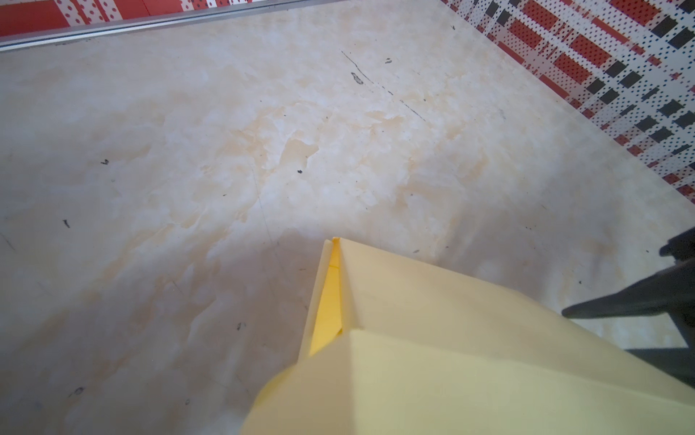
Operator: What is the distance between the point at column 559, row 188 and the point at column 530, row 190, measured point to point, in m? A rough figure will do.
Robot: 0.06 m.
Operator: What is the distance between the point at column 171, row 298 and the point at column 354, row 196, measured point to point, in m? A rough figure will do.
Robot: 0.15 m.
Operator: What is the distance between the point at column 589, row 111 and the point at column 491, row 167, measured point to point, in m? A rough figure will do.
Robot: 0.40 m.
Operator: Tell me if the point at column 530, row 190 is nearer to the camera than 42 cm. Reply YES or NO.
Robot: YES.
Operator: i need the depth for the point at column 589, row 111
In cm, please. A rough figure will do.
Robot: 51 cm.
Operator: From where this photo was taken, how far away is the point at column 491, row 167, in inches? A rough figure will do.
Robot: 12 in.
